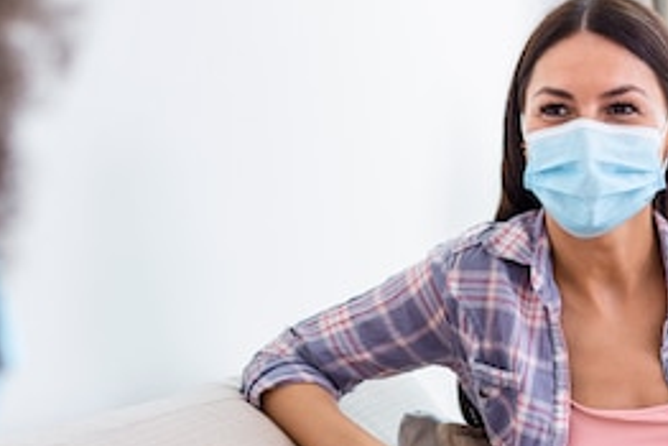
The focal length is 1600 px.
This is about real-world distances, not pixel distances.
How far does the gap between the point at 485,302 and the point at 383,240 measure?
528 mm

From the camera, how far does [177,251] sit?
1828 millimetres

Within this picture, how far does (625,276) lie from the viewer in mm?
1888

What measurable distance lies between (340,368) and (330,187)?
0.41 m

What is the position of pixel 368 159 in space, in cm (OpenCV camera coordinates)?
(5, -9, 230)

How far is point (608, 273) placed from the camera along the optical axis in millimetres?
1890

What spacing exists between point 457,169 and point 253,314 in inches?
29.1

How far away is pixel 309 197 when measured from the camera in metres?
2.12

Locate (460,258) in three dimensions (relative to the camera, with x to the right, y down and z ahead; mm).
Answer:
(146, 42, 1859)

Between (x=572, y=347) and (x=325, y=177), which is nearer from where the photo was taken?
(x=572, y=347)

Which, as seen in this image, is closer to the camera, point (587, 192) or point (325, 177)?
point (587, 192)

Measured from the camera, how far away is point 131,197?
1736 mm

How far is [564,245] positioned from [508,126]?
199 mm

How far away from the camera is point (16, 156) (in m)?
0.66

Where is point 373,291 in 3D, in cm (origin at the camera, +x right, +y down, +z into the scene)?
(5, 8, 187)

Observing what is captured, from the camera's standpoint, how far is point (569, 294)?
1872mm

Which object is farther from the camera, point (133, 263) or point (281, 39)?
point (281, 39)

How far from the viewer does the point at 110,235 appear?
5.58ft

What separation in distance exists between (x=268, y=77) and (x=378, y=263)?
0.40 m

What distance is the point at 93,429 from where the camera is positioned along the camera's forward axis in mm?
1496

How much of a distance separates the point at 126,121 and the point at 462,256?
1.38 ft
